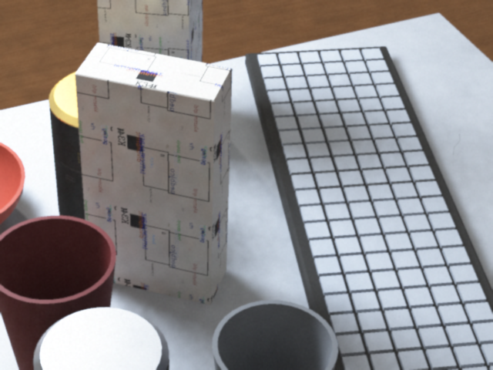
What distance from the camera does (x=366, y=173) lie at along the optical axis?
919 millimetres

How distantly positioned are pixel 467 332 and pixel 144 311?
22.2 cm

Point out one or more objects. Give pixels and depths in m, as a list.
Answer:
- box (157, 166): 0.759 m

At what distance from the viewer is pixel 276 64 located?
1.035 meters

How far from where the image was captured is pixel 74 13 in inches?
94.22

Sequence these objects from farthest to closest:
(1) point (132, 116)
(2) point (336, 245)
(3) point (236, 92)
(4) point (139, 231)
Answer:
(3) point (236, 92) → (2) point (336, 245) → (4) point (139, 231) → (1) point (132, 116)

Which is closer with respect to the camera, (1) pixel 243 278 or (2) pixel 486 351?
(2) pixel 486 351

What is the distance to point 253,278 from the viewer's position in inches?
33.40

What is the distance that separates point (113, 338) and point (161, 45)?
30.4 centimetres

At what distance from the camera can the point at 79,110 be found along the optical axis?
29.48 inches

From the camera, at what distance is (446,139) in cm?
98.6

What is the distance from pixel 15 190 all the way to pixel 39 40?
147.6 centimetres

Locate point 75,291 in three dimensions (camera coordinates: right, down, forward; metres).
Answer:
(-0.113, 0.070, 0.773)

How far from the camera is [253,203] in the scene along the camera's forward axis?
35.96 inches

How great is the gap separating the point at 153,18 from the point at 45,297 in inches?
9.05

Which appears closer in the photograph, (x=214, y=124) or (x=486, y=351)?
(x=214, y=124)

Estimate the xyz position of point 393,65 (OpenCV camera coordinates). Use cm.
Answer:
(13.0, -10.6, 104.4)

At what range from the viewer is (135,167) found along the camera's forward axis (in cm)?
76.5
